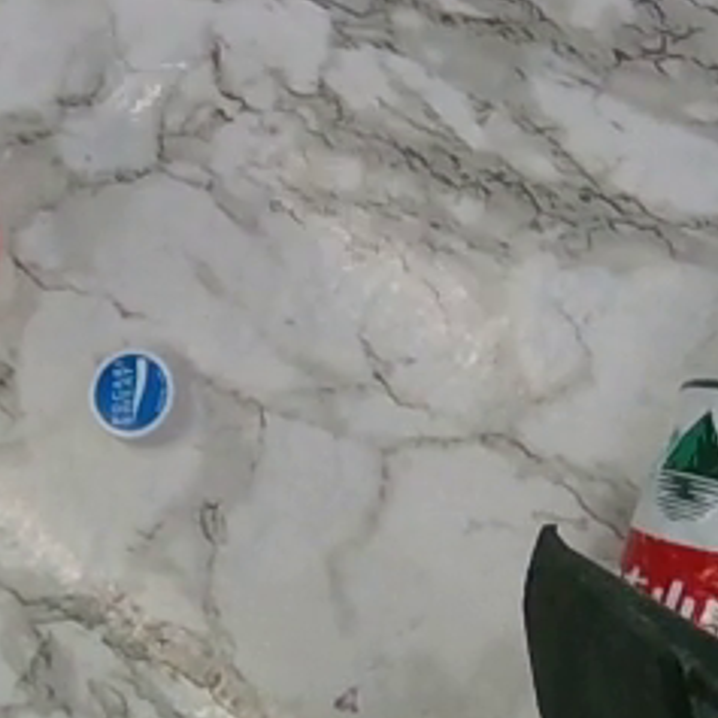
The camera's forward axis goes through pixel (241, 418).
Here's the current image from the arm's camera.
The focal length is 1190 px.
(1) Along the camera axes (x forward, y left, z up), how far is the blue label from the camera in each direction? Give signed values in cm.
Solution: (37.1, 3.3, 1.1)
